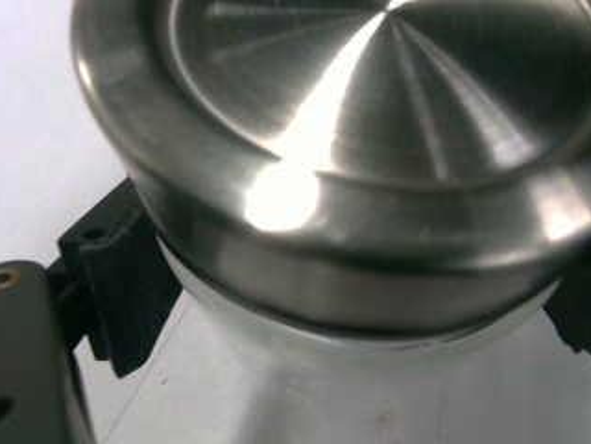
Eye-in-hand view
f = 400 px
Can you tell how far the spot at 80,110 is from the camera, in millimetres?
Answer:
237
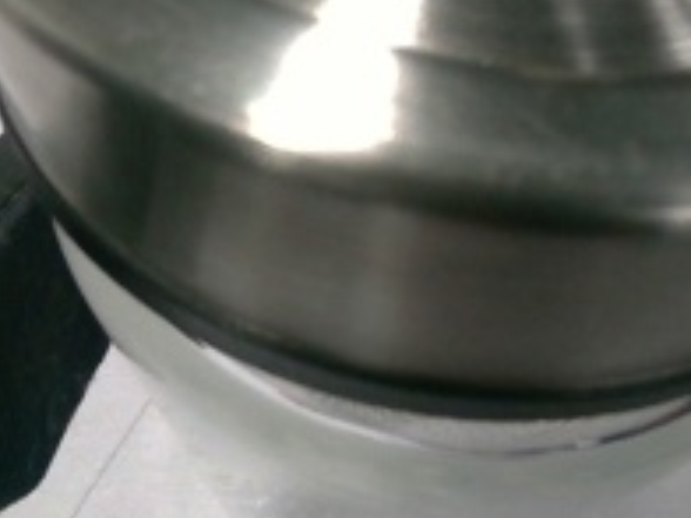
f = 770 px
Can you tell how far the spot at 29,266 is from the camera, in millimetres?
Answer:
82
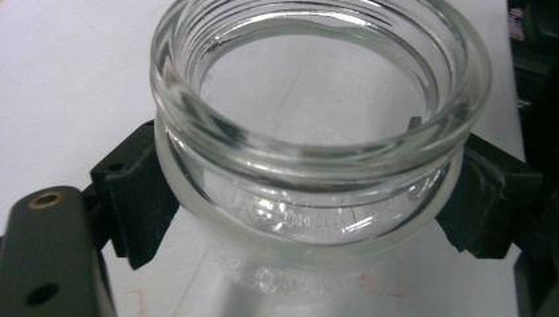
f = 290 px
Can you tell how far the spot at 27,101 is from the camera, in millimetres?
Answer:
223
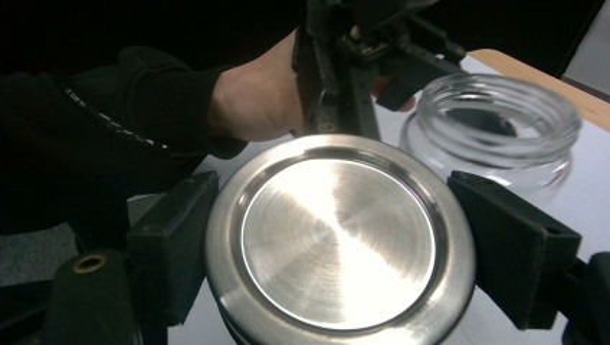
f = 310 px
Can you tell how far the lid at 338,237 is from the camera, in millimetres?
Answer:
75
